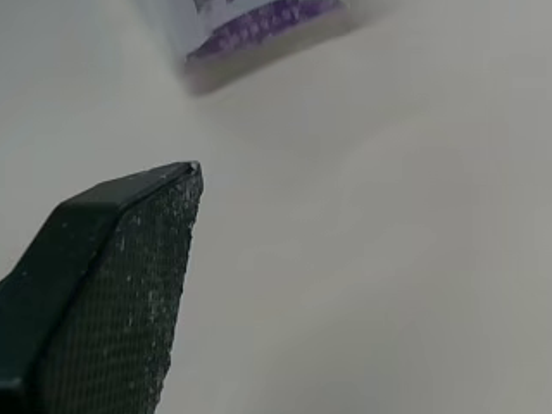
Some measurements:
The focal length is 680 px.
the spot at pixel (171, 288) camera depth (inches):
3.7
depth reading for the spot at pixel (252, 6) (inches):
7.0
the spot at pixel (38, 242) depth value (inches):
2.9
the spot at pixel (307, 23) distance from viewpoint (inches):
7.6
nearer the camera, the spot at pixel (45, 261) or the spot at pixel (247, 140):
spot at pixel (45, 261)
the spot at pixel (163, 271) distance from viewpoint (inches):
3.6
